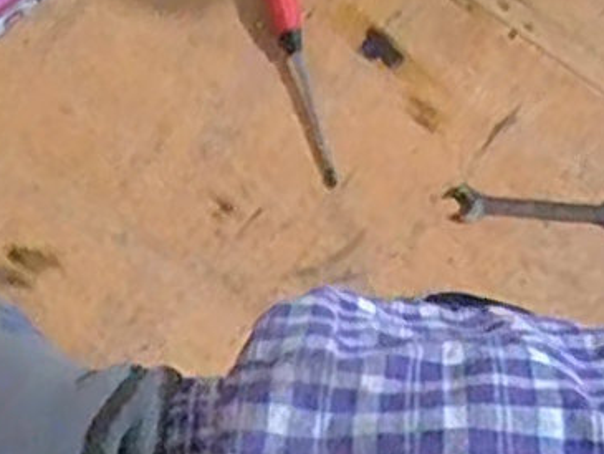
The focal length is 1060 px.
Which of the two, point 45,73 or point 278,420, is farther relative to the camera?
point 45,73

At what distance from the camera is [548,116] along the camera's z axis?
90.2cm

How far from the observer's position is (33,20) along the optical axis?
2.969 ft

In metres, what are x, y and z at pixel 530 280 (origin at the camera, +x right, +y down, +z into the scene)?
(0.183, 0.043, 0.863)

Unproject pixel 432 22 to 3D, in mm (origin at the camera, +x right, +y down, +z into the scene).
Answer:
(113, -176, 910)

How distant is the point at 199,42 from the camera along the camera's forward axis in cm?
89.2

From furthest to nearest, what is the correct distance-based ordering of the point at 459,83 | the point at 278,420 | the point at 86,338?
the point at 459,83
the point at 86,338
the point at 278,420

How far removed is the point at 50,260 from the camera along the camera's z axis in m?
0.820

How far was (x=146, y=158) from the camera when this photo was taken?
0.862m

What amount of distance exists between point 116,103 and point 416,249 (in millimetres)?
275

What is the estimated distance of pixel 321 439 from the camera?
0.886 feet

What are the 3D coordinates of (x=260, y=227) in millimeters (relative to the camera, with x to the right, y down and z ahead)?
(-33, 1, 845)

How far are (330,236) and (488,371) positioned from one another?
22.78 inches

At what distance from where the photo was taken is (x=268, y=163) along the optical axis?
34.17 inches

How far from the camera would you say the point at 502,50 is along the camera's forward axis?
0.909 meters

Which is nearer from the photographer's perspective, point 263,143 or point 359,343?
point 359,343

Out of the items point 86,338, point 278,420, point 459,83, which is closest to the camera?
point 278,420

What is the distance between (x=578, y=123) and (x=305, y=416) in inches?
26.96

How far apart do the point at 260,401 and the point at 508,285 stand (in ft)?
2.021

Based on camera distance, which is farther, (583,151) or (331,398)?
(583,151)

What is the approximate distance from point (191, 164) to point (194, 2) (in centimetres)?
14.5

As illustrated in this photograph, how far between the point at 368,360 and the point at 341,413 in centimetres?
1.6

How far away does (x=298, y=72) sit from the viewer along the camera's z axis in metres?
0.888
